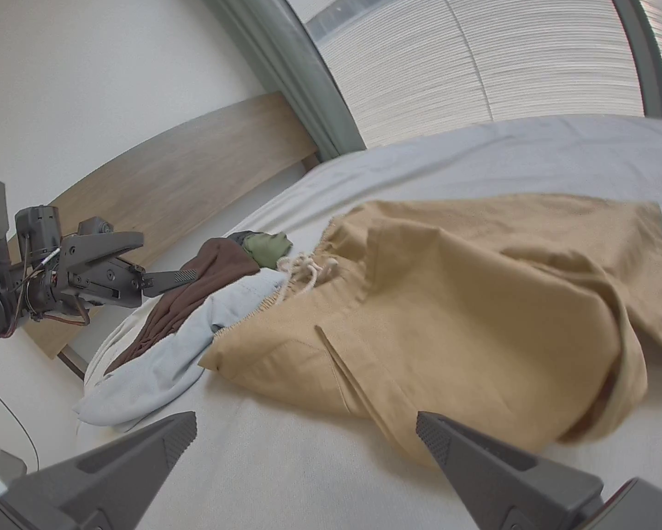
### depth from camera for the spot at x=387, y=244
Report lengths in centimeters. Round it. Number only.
19

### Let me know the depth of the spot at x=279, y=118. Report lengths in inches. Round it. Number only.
44

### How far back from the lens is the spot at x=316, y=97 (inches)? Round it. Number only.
41

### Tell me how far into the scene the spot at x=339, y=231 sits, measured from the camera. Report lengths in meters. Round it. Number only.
0.32

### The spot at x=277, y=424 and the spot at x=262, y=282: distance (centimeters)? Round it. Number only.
22

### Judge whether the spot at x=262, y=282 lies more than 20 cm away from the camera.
Yep.

